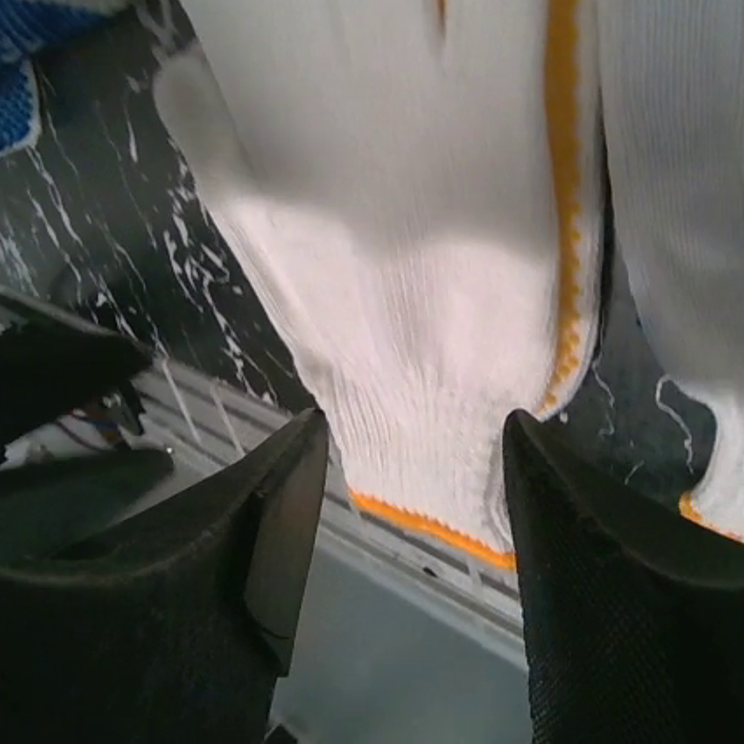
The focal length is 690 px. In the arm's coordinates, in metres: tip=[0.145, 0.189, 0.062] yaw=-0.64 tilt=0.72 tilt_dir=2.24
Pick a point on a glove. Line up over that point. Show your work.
Glove: at (384, 140)
Spot straight below the gripper: (520, 331)
Offset right in the picture ≈ -0.047 m
Offset up in the picture ≈ 0.036 m
Picture right, in the arm's axes = (cos(yaw), sin(yaw)) = (cos(-0.64), sin(-0.64)) = (0.802, -0.597)
Picture up, in the arm's axes = (-sin(yaw), cos(yaw)) = (0.597, 0.802)
Move = offset right × picture right + offset up × picture up = -0.047 × (0.802, -0.597) + 0.036 × (0.597, 0.802) = (-0.016, 0.057) m
Target = tip + move = (0.145, 0.189) + (-0.016, 0.057) = (0.129, 0.246) m
Length of the move = √((-0.016)² + 0.057²) = 0.059 m
Lined up already (within 0.02 m)? 0.059 ≥ 0.02, so no
